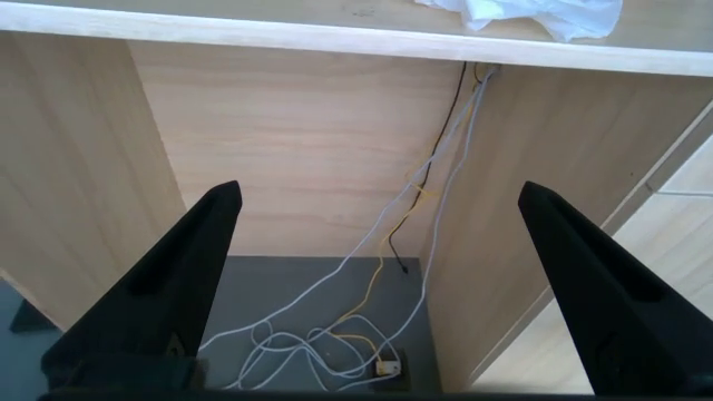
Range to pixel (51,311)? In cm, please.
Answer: about 60.5 centimetres
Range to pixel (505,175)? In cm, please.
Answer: about 71.9 centimetres
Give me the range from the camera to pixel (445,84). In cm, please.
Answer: about 82.3 centimetres
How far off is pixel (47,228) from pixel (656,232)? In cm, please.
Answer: about 87.3 centimetres
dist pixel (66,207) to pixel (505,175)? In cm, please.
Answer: about 78.8 centimetres
